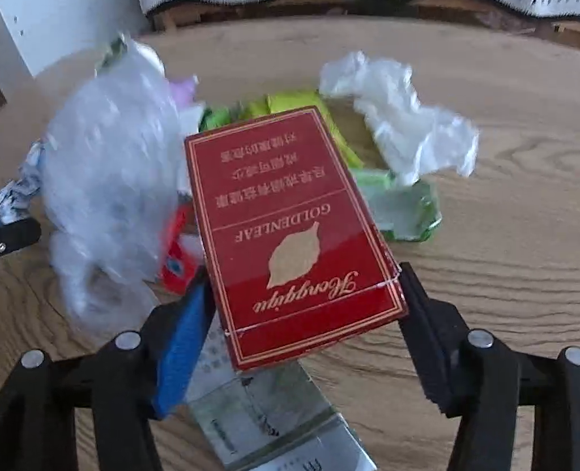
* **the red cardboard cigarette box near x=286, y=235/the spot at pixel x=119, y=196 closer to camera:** the red cardboard cigarette box near x=286, y=235
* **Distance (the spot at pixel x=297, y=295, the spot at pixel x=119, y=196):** 95 millimetres
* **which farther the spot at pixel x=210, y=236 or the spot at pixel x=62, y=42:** the spot at pixel x=62, y=42
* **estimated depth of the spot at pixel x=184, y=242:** 166 millimetres
